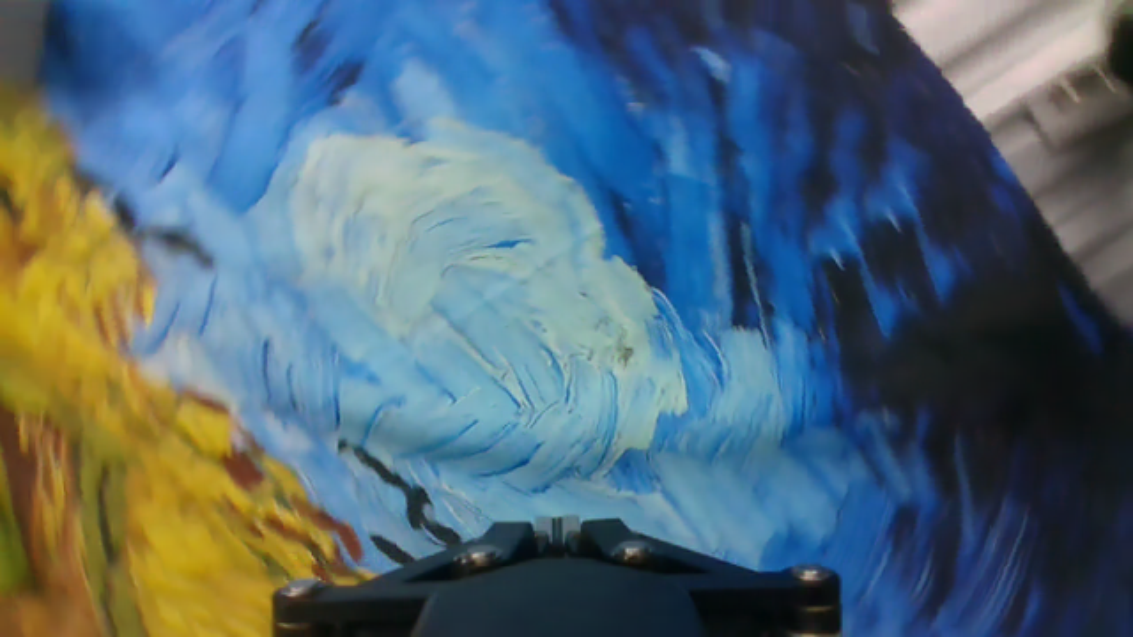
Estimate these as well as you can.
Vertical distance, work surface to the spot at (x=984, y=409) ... 0.00 meters
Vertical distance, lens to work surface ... 0.42 meters
